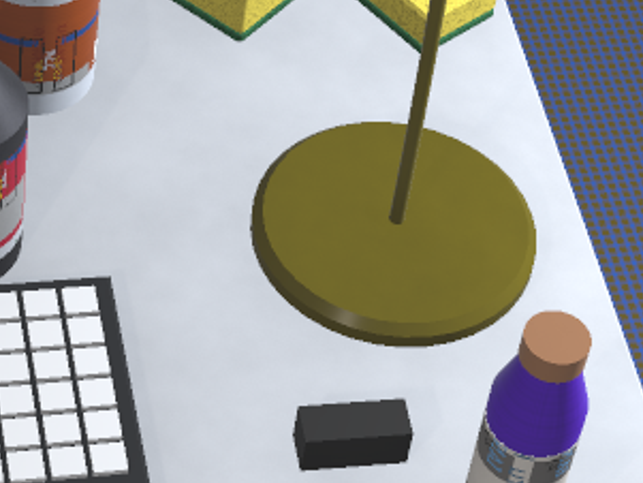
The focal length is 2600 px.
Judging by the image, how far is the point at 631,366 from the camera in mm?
1300

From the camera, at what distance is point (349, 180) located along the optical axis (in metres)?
1.337

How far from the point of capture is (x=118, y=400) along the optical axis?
123.1 cm

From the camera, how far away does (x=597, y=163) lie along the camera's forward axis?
237.1 cm

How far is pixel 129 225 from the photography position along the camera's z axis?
1323mm

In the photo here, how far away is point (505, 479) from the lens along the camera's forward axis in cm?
116.6

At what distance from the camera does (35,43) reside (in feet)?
4.354
